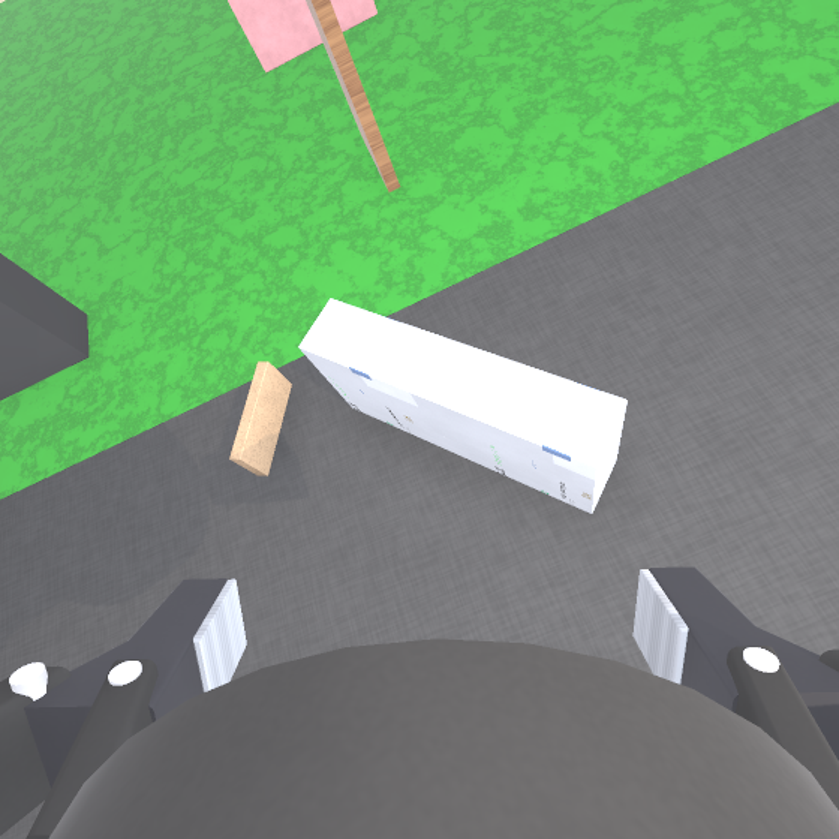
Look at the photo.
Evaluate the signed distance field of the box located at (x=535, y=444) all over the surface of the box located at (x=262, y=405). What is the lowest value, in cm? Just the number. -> 7
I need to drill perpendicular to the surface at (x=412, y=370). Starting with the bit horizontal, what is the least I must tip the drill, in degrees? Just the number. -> 90
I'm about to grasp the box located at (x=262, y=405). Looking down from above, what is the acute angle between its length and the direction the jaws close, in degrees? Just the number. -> 80
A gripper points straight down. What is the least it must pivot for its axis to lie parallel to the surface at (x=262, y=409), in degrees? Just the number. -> 1
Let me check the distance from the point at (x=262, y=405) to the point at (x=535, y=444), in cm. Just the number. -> 26
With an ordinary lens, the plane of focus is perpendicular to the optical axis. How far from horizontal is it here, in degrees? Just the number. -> 29
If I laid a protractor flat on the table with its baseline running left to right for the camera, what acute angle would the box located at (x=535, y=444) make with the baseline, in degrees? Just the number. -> 30
